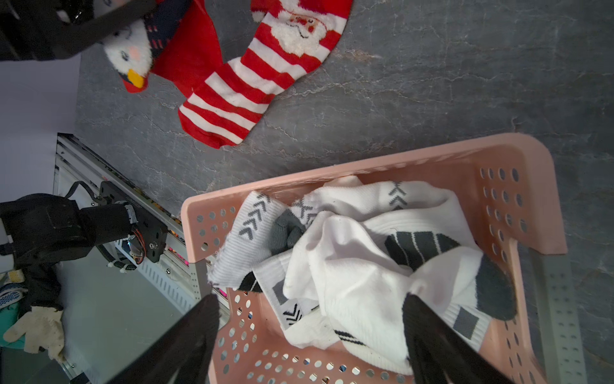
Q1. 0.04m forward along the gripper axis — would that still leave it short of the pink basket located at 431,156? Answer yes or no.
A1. Yes

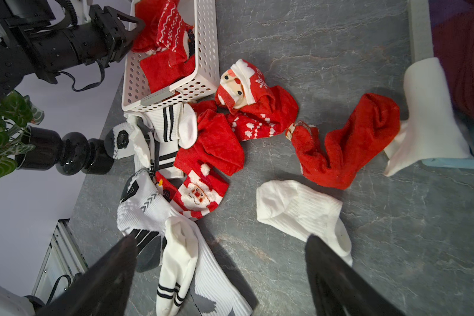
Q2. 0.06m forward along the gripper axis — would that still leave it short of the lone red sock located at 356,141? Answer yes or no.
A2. Yes

